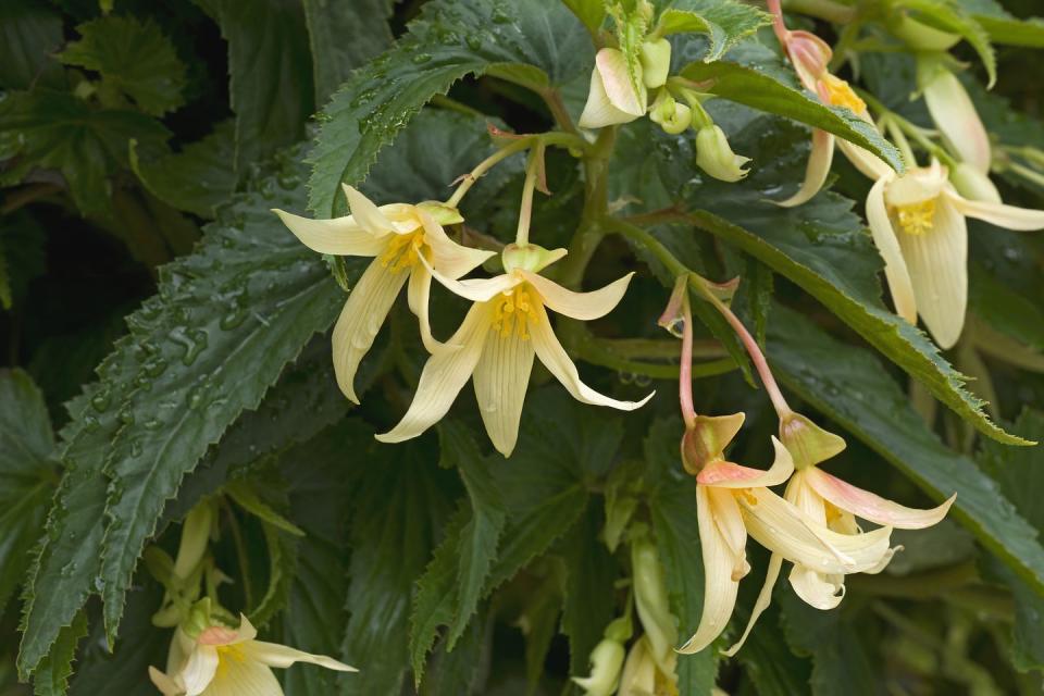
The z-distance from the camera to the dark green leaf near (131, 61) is 44.5 cm.
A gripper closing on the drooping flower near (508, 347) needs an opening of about 5.8 cm.
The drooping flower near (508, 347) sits 37.4 cm from the camera.
